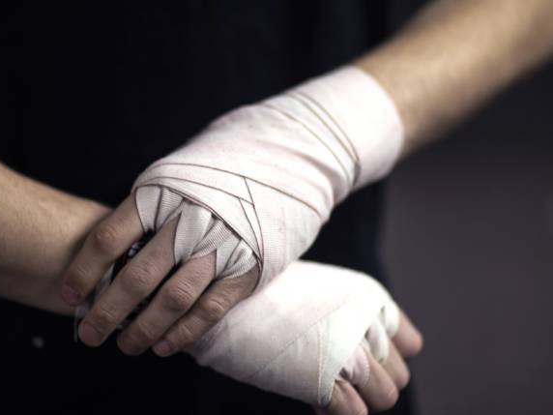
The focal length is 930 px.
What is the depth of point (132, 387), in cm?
58.6
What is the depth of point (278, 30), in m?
0.59
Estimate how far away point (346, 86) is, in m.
0.53
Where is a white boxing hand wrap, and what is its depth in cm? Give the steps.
Location: (272, 173)
Edge pixels: (146, 229), (392, 103)
Span in the image = √((392 - 146)² + (229 - 103)²) = 276 px
Actual span ≈ 14.5 cm
Depth = focal length · actual span / span in the image = 930 · 14.5 / 276 = 48.9 cm
